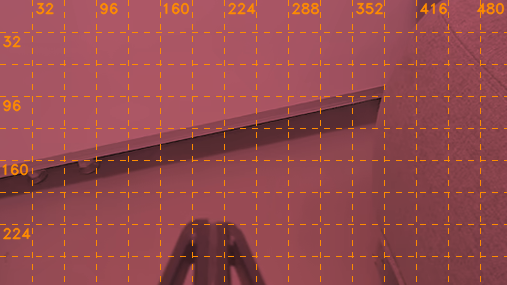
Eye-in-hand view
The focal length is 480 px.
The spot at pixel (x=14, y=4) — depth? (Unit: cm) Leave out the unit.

59.1

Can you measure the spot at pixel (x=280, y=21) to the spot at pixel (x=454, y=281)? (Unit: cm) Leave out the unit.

43.6

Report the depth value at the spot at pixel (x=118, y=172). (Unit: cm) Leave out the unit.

80.8

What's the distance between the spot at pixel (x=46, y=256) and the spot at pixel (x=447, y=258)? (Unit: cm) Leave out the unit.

58.4

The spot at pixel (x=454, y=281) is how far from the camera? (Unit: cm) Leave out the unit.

30.8

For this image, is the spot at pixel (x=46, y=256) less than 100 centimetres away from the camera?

Yes.

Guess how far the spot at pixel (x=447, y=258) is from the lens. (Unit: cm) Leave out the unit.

31.4

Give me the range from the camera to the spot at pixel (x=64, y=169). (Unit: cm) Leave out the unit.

84.3

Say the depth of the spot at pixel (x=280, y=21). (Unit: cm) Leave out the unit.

65.5

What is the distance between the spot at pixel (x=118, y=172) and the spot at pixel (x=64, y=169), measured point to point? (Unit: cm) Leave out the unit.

11.9

